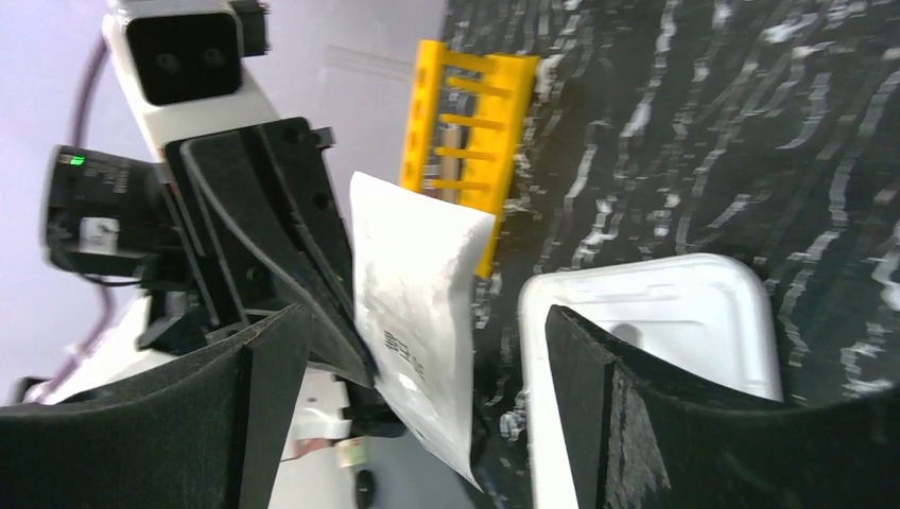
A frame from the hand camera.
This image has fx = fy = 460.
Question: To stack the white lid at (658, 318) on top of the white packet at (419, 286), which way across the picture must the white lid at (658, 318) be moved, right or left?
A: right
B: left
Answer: B

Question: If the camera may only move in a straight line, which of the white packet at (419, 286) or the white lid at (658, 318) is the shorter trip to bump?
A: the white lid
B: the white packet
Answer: B

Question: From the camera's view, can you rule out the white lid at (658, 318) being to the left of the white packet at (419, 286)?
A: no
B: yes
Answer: B

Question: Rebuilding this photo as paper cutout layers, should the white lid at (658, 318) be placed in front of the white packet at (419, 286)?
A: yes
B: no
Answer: B

